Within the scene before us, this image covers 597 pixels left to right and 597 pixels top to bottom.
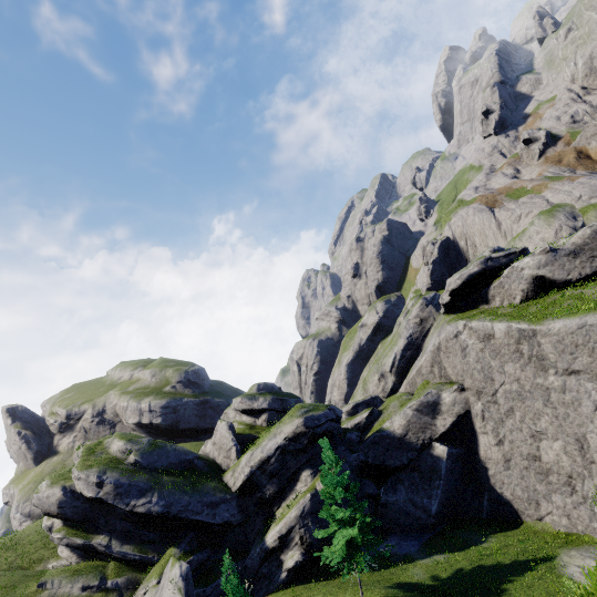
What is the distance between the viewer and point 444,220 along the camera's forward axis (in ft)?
217

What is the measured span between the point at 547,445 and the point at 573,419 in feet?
13.3

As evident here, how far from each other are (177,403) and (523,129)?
9135 cm

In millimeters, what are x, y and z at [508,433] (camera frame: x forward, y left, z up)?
(29690, -18256, -11759)

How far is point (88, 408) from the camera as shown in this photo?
60.6m

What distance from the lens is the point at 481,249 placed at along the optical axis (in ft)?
188

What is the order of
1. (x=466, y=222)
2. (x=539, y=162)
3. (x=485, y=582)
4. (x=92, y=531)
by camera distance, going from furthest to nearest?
(x=539, y=162), (x=466, y=222), (x=92, y=531), (x=485, y=582)

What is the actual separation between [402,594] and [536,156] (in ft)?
239

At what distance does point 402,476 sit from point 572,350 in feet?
62.8

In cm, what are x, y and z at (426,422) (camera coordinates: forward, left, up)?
(3395, -1265, -1224)

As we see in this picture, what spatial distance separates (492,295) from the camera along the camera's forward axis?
34.9 m

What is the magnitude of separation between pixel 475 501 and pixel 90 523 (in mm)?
35320

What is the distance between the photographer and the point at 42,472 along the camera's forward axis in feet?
179

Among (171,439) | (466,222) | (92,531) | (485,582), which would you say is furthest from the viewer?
(466,222)

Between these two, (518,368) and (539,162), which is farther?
(539,162)

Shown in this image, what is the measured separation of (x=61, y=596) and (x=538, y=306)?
146 ft

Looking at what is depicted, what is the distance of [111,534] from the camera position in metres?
30.5

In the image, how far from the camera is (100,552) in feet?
97.9

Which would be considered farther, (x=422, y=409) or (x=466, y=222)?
(x=466, y=222)

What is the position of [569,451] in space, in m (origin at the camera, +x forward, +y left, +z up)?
(24.67, -19.70, -11.13)

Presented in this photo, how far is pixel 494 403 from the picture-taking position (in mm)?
30561

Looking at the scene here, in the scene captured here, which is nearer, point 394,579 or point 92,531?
point 394,579

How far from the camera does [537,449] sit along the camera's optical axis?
27.5 metres
